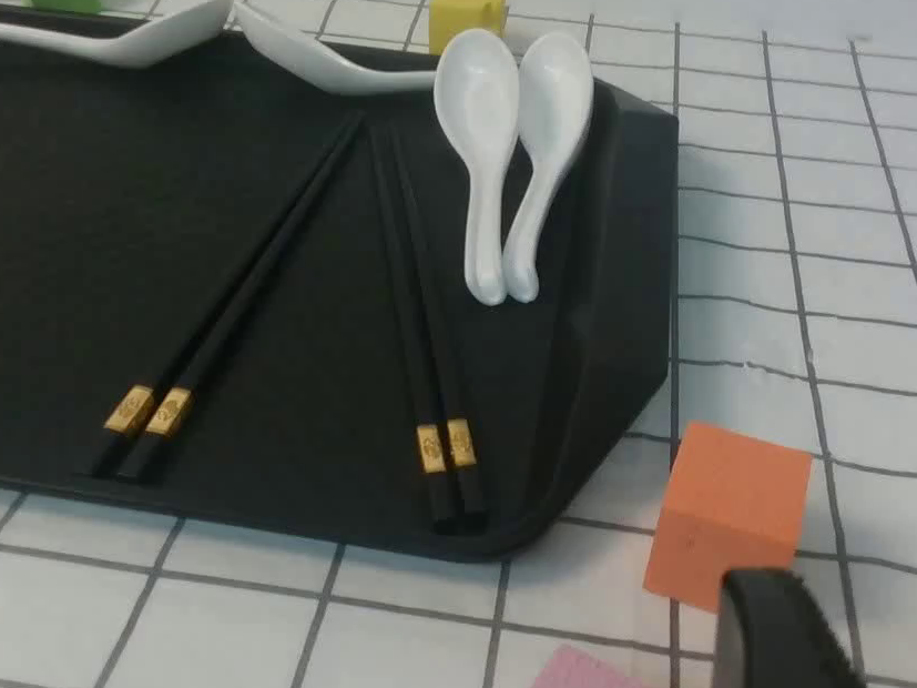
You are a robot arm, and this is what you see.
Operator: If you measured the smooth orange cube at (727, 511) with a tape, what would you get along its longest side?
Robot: It measures roughly 1.9 in.
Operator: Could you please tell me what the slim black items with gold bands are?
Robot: They are chopsticks.
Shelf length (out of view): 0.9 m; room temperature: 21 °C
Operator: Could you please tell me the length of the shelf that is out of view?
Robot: The shelf is 0.9 m long.
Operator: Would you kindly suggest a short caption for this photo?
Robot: Spoons and chopsticks on a black tray
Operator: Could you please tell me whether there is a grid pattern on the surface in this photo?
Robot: Yes, the white surface has a pattern of dark grid lines.
